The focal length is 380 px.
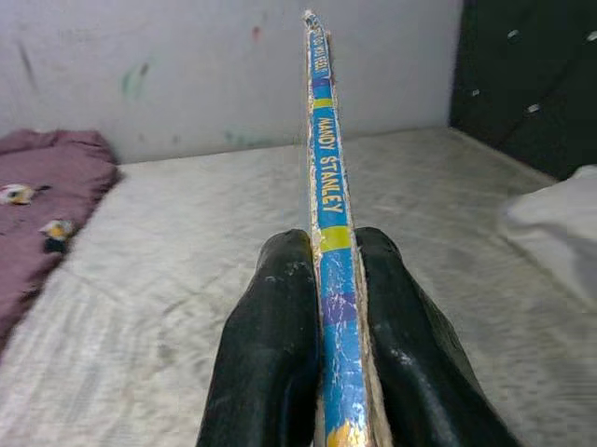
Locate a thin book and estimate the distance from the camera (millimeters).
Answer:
(324, 178), 98 millimeters

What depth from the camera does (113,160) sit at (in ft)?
4.283

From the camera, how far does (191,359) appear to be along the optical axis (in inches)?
21.95

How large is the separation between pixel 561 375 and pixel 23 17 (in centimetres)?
152.0

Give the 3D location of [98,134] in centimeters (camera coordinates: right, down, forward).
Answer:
(-66.6, -29.7, 124.5)

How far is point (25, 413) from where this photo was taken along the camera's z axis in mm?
501

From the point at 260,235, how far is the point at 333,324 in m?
0.784

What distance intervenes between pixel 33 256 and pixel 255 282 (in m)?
0.902

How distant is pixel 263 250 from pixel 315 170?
0.029m

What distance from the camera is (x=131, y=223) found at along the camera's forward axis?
0.939 meters

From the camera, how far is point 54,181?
108.6 cm

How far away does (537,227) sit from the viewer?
26.35 inches

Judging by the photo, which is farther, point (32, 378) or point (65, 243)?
point (65, 243)

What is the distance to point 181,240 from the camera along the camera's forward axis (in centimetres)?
85.0

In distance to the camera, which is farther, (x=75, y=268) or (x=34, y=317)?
(x=75, y=268)

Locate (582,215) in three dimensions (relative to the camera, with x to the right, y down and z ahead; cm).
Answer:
(45.8, -1.4, 60.8)

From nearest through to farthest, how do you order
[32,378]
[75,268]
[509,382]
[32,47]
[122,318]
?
[509,382] < [32,378] < [122,318] < [75,268] < [32,47]

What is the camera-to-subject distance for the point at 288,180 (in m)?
1.094
